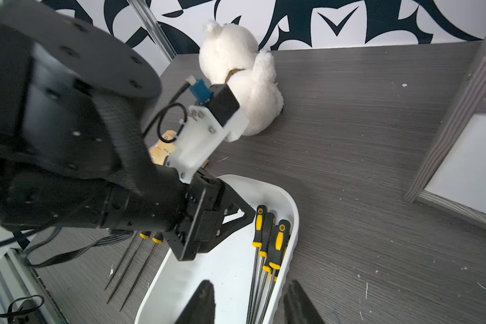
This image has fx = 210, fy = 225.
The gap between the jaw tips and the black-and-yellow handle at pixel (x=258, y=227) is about 0.22 m.
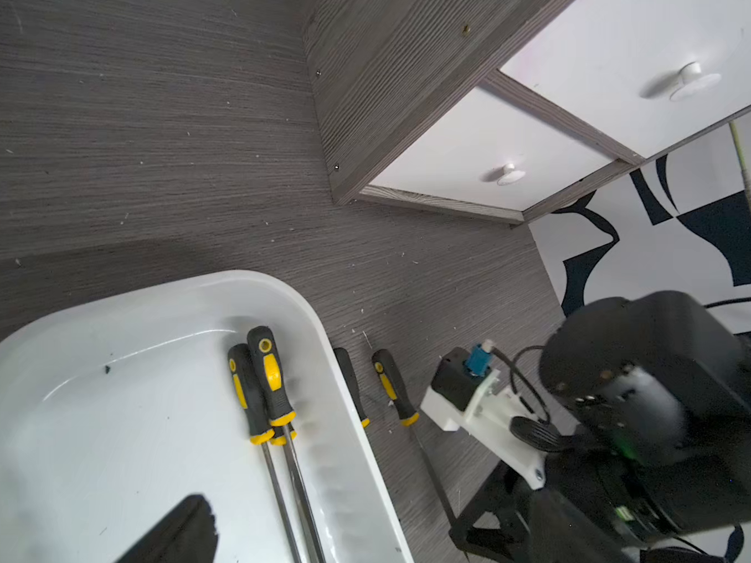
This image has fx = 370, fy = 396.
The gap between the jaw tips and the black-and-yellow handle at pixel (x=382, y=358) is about 0.23 m.
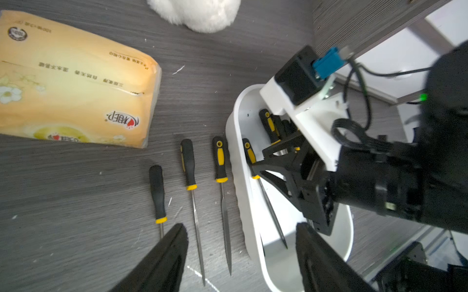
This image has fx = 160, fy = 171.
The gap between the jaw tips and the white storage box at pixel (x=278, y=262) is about 0.19 m.
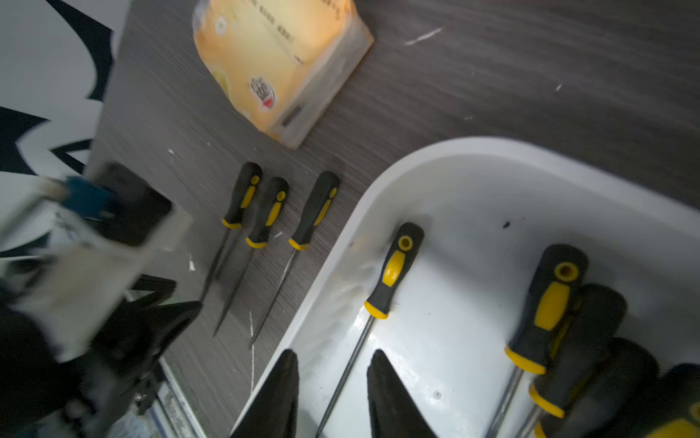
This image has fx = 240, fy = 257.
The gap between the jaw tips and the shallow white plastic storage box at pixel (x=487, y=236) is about 0.10 m.
